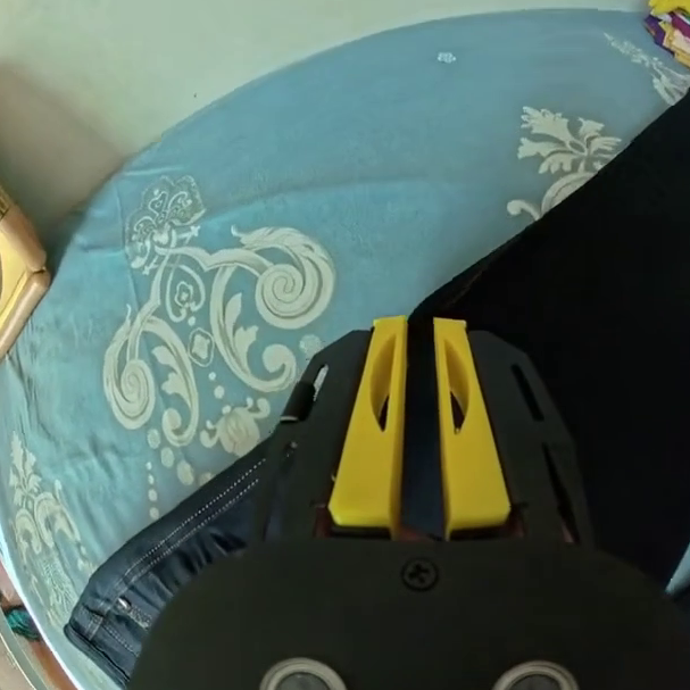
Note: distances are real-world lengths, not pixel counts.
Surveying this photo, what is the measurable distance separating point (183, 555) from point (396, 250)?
319 millimetres

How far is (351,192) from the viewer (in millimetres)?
297

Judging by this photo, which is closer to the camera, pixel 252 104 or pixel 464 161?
pixel 464 161

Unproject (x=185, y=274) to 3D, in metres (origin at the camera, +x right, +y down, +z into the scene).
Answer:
(-0.174, -0.072, 0.323)

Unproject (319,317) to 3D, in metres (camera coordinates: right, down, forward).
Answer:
(-0.021, -0.023, 0.270)

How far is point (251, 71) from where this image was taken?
412 millimetres

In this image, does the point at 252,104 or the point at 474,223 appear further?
the point at 252,104

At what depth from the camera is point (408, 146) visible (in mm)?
298

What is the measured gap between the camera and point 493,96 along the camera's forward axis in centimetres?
29.6

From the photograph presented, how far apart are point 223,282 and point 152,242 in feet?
0.46

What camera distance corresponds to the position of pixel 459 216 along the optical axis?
262 mm

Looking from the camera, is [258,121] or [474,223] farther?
[258,121]

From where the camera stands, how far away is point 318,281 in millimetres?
279

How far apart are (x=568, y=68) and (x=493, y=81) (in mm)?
157

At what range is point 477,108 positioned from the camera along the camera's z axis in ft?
0.97

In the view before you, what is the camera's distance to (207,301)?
0.30m

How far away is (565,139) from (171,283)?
473mm

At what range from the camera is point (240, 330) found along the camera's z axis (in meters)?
0.29

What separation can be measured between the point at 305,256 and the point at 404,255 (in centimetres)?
9.1

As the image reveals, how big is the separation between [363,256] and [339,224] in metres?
0.04

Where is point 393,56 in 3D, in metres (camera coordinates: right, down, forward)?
(0.046, -0.431, 0.357)
